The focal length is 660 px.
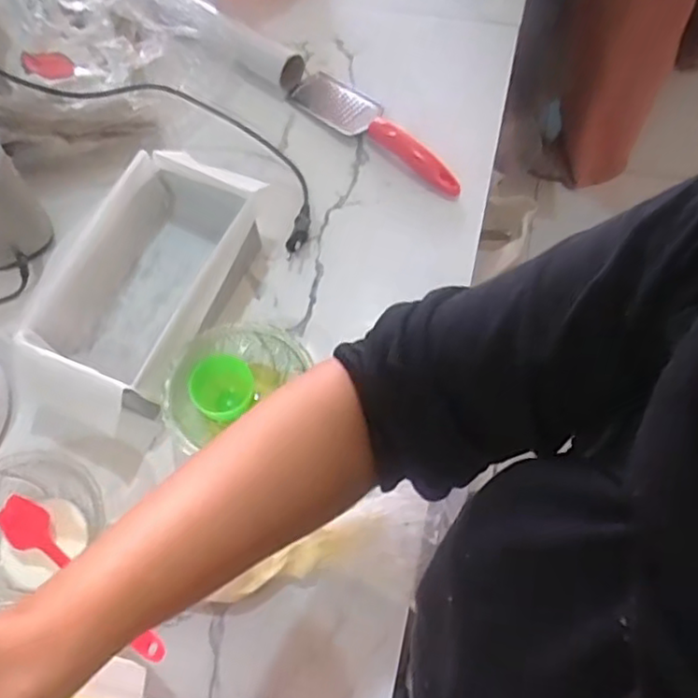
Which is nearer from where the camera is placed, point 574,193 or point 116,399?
point 116,399

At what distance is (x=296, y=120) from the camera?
2.327 feet

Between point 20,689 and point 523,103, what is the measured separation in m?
1.324

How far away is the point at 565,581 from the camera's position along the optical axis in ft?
0.776

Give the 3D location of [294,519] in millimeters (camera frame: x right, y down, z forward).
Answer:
(-25, 80, 311)

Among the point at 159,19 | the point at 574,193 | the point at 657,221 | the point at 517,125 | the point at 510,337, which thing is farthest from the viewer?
the point at 574,193

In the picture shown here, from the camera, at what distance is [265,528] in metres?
0.300

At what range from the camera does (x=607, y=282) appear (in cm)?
24.9

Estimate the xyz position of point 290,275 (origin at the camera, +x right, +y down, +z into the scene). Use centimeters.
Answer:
(-5.6, -7.0, 62.8)

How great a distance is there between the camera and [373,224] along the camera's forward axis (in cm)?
67.5

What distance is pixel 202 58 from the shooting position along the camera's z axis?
2.417 feet

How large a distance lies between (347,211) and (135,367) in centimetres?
25.4

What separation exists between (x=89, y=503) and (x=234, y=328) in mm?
181

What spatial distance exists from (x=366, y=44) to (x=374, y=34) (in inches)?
1.10

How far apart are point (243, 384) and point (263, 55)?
1.258ft

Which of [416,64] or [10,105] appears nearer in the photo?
[10,105]

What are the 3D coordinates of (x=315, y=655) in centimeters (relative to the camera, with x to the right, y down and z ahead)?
(-2.5, 22.7, 49.2)

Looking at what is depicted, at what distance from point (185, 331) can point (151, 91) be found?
0.280m

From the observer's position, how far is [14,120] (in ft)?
2.124

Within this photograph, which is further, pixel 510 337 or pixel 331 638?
pixel 331 638

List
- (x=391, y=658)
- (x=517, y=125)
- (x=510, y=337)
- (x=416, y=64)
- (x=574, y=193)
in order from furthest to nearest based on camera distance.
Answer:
1. (x=574, y=193)
2. (x=517, y=125)
3. (x=416, y=64)
4. (x=391, y=658)
5. (x=510, y=337)

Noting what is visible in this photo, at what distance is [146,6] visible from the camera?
738 mm

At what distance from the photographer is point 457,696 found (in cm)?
27.7
